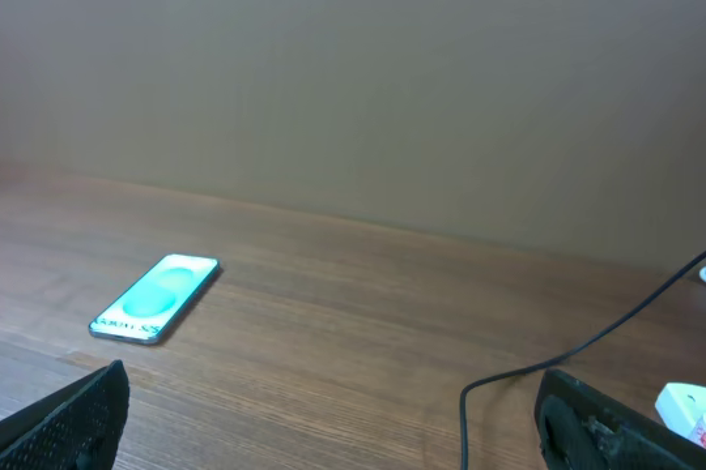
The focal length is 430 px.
How far is it, along the gripper's heading, from the fingertips to the phone at 156,302?
Options: 0.274 metres | 0.077 metres | 0.041 metres | 0.145 metres
0.274 metres
Is the phone at 156,302 left or right of the robot hand?
Options: left | right
left
